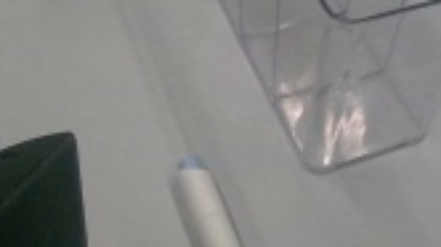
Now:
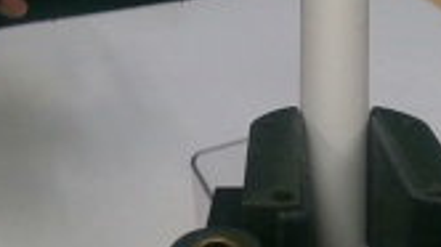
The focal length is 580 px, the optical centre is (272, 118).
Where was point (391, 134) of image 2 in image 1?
on the gripper
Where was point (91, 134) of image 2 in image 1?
out of view
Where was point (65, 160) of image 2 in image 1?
out of view
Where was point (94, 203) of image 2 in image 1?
out of view
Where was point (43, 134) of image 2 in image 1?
out of view
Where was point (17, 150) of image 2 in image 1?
out of view
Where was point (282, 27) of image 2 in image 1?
out of view
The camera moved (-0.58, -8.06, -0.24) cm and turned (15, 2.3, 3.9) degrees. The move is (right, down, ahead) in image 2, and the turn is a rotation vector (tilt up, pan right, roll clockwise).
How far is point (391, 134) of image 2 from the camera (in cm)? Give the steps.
In image 1: it moves with the camera, so can't triangulate
Depth by eye ≈ 8.6 cm
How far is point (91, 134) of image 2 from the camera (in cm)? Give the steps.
In image 1: out of view, so can't triangulate
Depth by eye ≈ 42.8 cm
